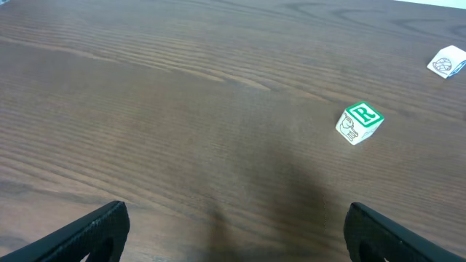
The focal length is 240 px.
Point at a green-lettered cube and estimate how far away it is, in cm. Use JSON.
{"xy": [360, 123], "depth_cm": 23.6}
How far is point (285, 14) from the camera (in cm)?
43.2
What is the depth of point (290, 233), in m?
0.198
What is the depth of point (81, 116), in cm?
27.0
